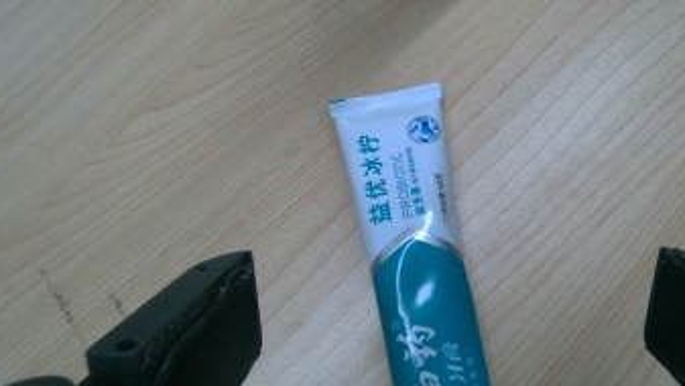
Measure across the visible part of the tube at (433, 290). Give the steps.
Physical size ≈ 3.1 cm
Edge pixels: (379, 300), (467, 285)
Size in pixels = √((467 - 379)² + (300 - 285)²) = 89 px
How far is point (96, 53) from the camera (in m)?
0.214
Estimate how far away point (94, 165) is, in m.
0.202
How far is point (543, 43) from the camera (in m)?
0.185
